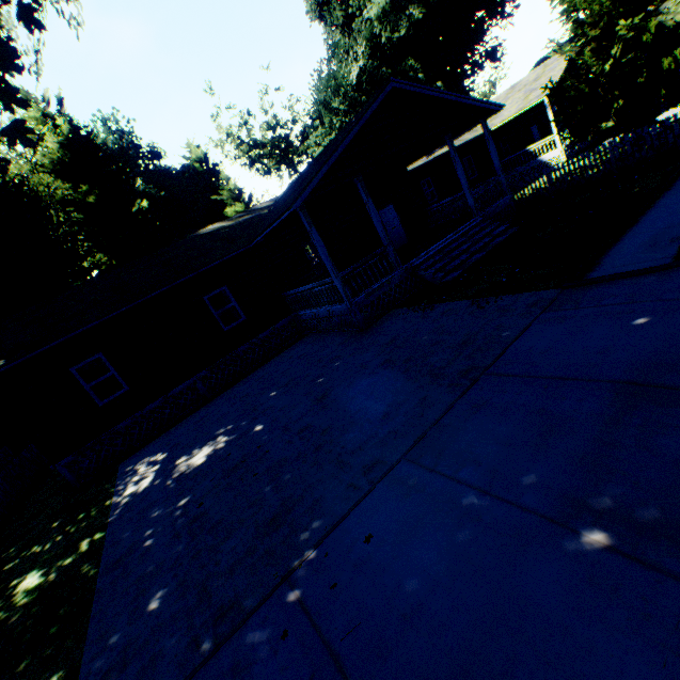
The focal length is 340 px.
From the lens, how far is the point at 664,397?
146 inches

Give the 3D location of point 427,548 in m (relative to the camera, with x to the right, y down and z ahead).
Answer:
(0.90, 2.14, 3.51)

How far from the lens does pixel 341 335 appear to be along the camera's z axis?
1248 cm

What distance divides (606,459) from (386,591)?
2531 mm

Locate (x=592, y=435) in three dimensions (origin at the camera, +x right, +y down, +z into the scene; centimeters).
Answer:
(275, 103, 370)

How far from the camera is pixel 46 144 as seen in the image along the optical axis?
28.0 m

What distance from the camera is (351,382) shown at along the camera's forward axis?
8279mm

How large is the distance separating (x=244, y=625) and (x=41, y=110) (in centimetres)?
4027

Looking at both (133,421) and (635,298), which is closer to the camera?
(635,298)

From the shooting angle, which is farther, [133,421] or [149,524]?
[133,421]

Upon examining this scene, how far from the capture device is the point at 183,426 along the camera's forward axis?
12031mm

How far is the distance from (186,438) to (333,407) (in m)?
5.84

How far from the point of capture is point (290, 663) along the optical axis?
3176mm

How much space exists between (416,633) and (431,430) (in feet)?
8.85

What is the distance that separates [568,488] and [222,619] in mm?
4115

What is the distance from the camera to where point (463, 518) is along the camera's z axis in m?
3.60

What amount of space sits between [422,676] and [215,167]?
2473 inches

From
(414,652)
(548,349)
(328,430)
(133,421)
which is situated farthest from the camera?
(133,421)

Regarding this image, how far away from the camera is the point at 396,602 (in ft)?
10.4

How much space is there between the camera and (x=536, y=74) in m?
25.1

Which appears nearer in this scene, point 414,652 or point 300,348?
point 414,652

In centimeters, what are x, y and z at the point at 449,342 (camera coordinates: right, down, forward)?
(246, 5, 762)

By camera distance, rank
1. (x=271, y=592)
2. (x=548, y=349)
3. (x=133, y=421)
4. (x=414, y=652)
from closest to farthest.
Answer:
(x=414, y=652), (x=271, y=592), (x=548, y=349), (x=133, y=421)
